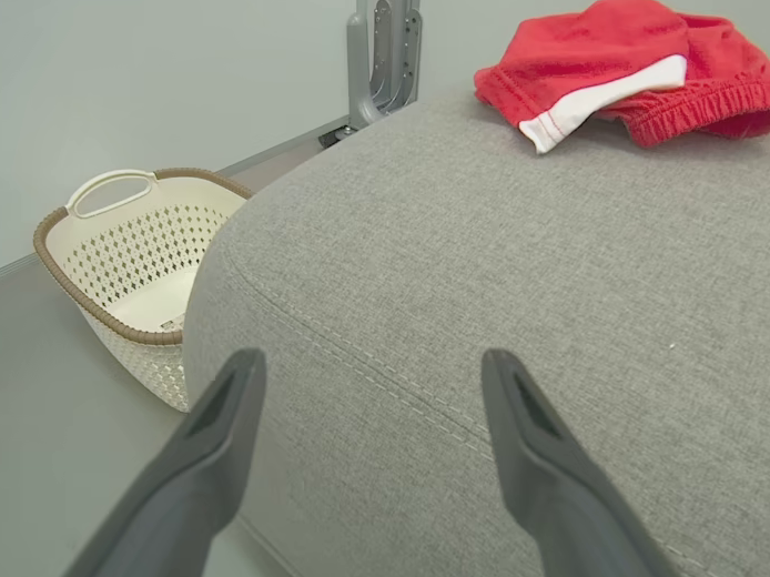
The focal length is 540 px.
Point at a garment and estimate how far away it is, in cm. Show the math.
Pixel: (630, 61)
Endpoints: (475, 78), (769, 60)
Span in pixels = sqrt((769 - 475)^2 + (78 - 60)^2) = 295 px
True span ≈ 15.6 cm
Depth = focal length * true span / span in pixels = 540 * 15.6 / 295 = 28.6 cm
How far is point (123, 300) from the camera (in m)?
0.726
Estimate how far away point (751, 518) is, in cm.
17.1
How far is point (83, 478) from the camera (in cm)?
50.1
